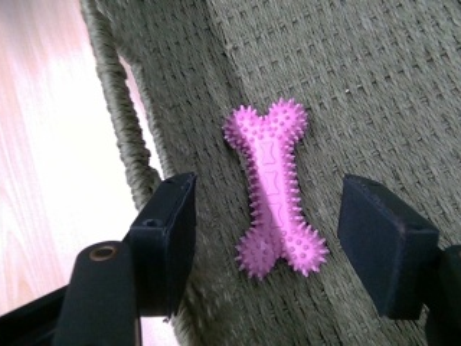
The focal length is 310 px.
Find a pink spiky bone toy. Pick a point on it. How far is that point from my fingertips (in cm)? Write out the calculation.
Where the fingertips would meet: at (262, 191), depth ≈ 11.2 cm
Pink spiky bone toy: at (274, 192), depth ≈ 20.1 cm
Ahead = object depth - fingertip depth = 20.1 - 11.2 = 8.9 cm
Right of the fingertips ≈ 1.5 cm
Down from the fingertips ≈ 0.6 cm
Distance = sqrt(ahead^2 + right^2 + down^2) = sqrt(8.9^2 + 1.5^2 + 0.6^2) = 9.0 cm
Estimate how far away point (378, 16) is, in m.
0.239
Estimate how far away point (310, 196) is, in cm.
22.4
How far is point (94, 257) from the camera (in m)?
0.067
